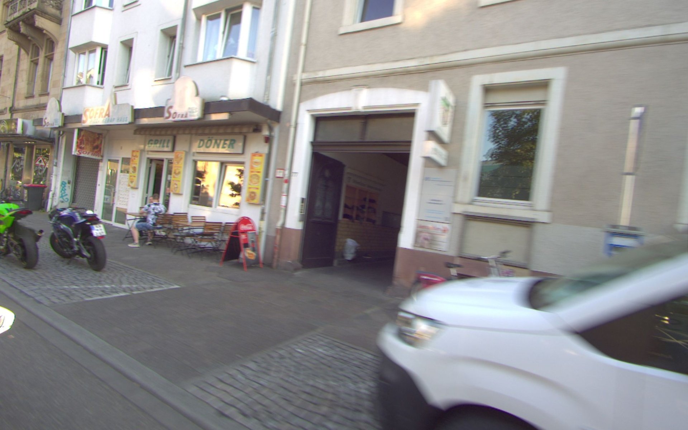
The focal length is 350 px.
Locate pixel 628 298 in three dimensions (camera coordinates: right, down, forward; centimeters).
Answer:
(117, 29, 146)

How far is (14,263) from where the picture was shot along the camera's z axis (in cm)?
621

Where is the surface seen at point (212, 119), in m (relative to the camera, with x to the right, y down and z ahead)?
(-3.15, -2.39, 8.36)

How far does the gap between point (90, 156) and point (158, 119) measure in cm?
518

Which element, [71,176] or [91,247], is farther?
[71,176]

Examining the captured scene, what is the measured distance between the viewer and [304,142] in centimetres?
805

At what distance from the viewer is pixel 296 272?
26.0 ft

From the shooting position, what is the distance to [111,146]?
12.9m

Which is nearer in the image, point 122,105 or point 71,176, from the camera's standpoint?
point 122,105

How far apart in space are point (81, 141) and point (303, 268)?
9.92 meters

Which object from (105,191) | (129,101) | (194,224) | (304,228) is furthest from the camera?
(105,191)

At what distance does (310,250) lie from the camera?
28.1 feet

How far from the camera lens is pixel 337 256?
32.4 feet

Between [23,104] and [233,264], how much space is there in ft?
58.0

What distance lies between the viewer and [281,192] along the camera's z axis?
835 cm

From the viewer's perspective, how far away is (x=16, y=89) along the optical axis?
18.3m

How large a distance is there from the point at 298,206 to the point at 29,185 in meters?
17.1

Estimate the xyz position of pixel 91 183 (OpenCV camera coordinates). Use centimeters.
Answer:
(-1134, -175, 1578)

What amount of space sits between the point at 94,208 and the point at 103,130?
4.60 meters

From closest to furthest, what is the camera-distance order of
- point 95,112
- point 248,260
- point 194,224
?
point 248,260 → point 194,224 → point 95,112

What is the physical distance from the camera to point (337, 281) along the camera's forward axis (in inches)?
294

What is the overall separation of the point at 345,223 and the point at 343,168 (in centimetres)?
153

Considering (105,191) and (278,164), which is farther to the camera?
(105,191)
